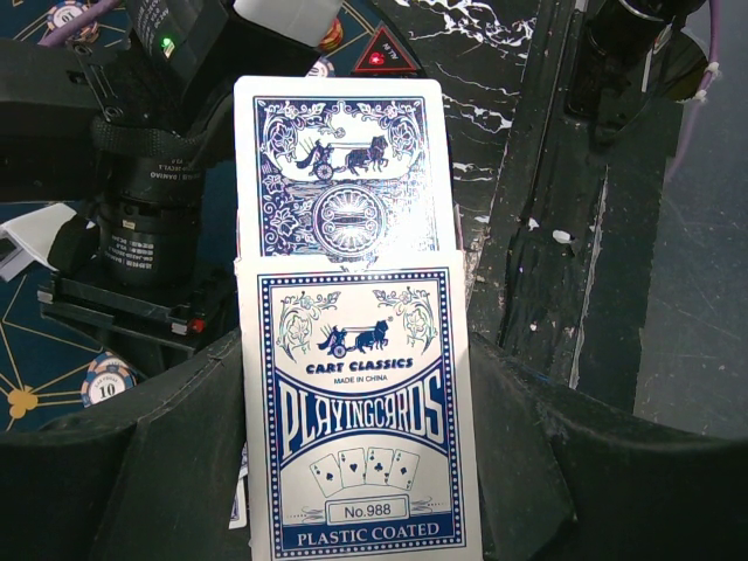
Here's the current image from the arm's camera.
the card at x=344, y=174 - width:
6 cm
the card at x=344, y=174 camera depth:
14 cm
